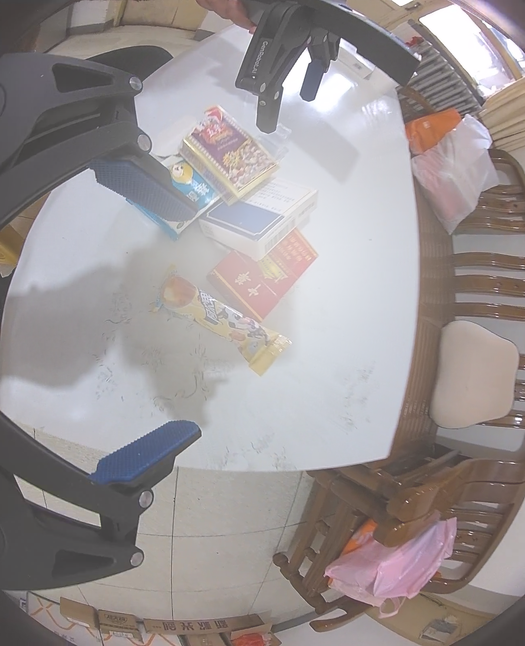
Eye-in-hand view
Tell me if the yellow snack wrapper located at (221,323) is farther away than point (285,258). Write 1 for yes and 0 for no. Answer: 0
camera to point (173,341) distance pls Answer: Point (173,341) lies at roughly 18.5 centimetres from the camera.
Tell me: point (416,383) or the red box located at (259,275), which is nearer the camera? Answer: From the camera's viewpoint, the closer of point (416,383) and the red box located at (259,275) is the red box located at (259,275).
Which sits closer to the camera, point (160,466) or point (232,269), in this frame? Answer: Between point (160,466) and point (232,269), the one more in the foreground is point (160,466).
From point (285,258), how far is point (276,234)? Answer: The direct distance between point (285,258) and point (276,234) works out to 3.3 centimetres.
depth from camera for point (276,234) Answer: The estimated depth of point (276,234) from the camera is 17.7 centimetres.
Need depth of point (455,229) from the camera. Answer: The photo places point (455,229) at a depth of 96.8 centimetres.
